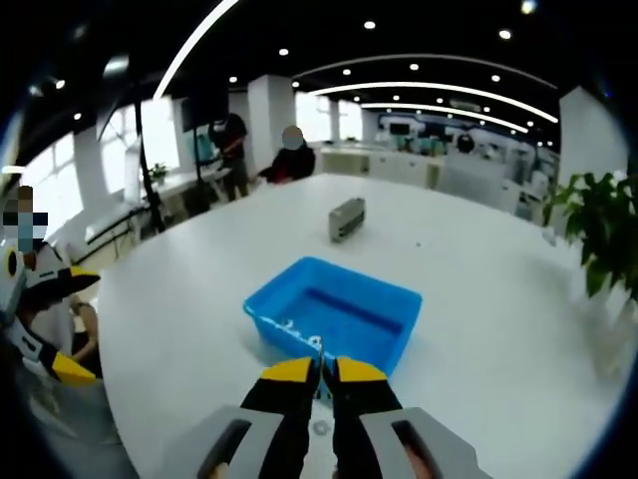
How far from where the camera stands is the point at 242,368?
0.202m

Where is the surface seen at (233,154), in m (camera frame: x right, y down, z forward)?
(-0.933, -1.053, 1.913)

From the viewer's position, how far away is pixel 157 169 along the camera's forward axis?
1888 millimetres

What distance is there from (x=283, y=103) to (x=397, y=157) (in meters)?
2.144

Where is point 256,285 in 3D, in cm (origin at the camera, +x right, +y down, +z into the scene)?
(-10.7, 5.3, 33.1)

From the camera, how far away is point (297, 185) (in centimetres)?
92.5

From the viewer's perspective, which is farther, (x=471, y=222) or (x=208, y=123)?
(x=208, y=123)

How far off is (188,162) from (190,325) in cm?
379.3

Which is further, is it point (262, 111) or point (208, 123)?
point (262, 111)

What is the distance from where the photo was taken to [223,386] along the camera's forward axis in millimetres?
178

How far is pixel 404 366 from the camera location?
19.7 centimetres

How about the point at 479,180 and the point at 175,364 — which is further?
the point at 479,180

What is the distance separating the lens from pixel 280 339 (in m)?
0.208

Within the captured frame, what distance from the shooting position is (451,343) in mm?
212

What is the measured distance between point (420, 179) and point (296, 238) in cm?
221.4

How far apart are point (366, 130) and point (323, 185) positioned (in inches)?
208.97

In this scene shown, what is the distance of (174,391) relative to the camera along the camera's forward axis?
0.159 metres

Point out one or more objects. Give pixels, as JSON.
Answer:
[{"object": "thin tweezers", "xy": [321, 353]}]
